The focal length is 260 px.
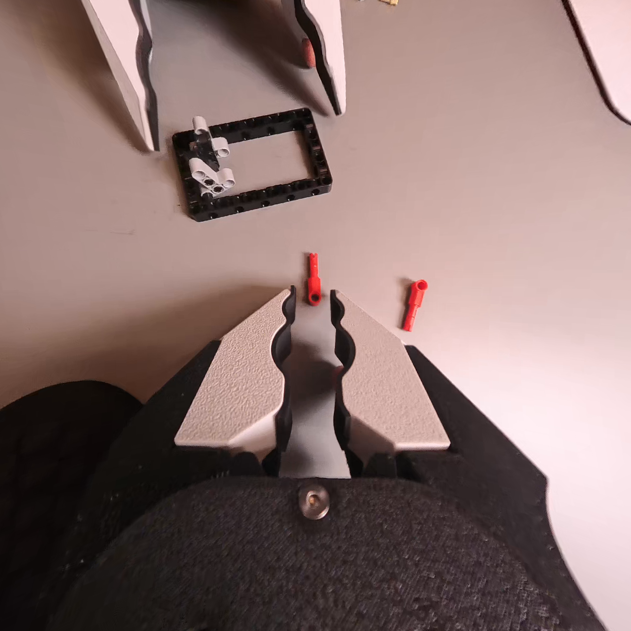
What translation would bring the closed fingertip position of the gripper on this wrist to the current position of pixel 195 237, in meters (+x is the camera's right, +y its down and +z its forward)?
(-0.074, -0.033, 0.009)

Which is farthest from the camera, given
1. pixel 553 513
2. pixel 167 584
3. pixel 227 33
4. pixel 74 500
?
pixel 227 33

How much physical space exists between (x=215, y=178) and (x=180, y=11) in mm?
142

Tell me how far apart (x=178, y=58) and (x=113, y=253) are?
14.1cm

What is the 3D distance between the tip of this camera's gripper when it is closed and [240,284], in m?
0.05

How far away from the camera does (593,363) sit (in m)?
0.16

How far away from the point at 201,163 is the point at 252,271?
0.06 m

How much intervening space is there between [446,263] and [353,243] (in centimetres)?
6.0

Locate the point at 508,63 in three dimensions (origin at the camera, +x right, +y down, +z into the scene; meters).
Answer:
(0.141, -0.183, 0.193)

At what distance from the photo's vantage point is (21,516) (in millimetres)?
117

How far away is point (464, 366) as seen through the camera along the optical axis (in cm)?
15.9

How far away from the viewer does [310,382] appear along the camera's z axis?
6.03 inches

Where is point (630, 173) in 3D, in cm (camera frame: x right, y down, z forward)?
(22.0, -9.9, 18.5)

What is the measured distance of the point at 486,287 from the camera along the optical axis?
16.7 centimetres

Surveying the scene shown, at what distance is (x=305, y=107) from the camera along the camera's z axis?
179 millimetres

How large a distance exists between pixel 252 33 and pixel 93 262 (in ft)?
0.62

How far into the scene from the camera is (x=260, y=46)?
0.18 metres

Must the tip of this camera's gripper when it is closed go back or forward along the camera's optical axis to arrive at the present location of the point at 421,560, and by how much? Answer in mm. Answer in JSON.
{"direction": "back", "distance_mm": 110}

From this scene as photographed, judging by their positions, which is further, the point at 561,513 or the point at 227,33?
the point at 227,33

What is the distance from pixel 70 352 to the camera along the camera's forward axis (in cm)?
14.8

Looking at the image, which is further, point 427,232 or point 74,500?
point 427,232

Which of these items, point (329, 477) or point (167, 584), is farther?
point (329, 477)

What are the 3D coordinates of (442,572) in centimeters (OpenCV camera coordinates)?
(2.0, 4.0, 4.1)

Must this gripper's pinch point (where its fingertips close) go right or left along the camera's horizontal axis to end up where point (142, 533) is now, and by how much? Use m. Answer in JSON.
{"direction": "left", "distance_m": 0.030}

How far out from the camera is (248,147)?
0.17 meters

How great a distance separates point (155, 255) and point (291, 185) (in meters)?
0.09

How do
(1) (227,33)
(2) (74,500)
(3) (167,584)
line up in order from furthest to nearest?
(1) (227,33), (2) (74,500), (3) (167,584)
